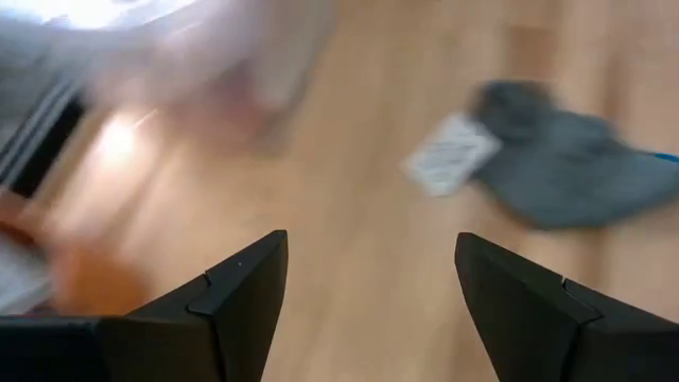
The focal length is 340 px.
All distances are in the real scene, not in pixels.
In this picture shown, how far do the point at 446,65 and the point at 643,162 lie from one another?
0.147 m

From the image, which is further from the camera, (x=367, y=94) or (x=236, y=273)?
(x=367, y=94)

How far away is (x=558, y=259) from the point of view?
20.8 centimetres

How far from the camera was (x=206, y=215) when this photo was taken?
0.813 ft

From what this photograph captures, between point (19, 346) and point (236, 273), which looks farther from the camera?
point (236, 273)

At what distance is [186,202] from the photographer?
253mm

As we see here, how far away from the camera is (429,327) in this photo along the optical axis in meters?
0.204

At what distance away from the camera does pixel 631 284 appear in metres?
0.198

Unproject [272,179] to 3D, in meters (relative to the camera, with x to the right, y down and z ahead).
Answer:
(-0.051, -0.010, 0.252)

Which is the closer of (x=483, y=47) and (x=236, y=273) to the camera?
(x=236, y=273)

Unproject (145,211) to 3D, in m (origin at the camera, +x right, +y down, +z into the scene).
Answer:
(-0.147, 0.014, 0.256)

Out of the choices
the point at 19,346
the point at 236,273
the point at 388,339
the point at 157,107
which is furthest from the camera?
the point at 157,107

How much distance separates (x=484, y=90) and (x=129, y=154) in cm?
28.2

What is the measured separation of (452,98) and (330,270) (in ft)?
0.507

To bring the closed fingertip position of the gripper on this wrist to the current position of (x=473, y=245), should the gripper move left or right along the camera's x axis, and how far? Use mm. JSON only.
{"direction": "right", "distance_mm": 26}

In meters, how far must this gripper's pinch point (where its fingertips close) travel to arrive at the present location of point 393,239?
0.119

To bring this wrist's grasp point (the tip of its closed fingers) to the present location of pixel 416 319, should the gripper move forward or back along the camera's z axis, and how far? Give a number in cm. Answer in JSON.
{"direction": "forward", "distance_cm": 9.7}

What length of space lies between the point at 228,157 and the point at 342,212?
9.9cm

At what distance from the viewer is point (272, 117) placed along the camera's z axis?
27.0cm

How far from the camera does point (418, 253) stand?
0.723 ft

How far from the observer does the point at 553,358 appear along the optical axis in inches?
2.52

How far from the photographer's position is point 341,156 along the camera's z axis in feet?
0.825

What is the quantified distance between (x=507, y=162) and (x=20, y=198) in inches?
14.63

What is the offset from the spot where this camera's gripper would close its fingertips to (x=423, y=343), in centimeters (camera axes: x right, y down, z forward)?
(3.8, 6.9, 9.2)

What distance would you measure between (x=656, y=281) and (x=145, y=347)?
0.260 meters

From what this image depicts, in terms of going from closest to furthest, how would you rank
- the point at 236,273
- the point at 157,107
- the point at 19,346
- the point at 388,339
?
the point at 19,346
the point at 236,273
the point at 388,339
the point at 157,107

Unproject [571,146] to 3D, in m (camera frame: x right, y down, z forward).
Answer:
(0.153, -0.031, 0.228)
